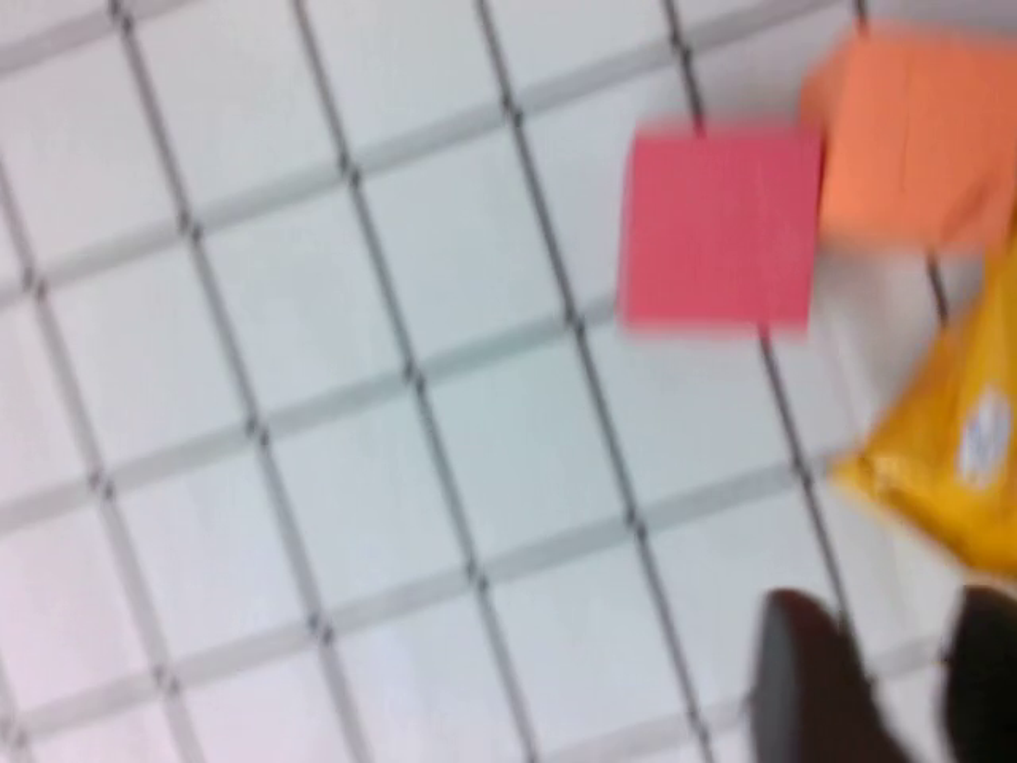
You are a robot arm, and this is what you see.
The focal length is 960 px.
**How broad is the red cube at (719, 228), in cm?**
I'd estimate 3.7 centimetres.

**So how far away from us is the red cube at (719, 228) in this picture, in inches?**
It's 7.4 inches away.

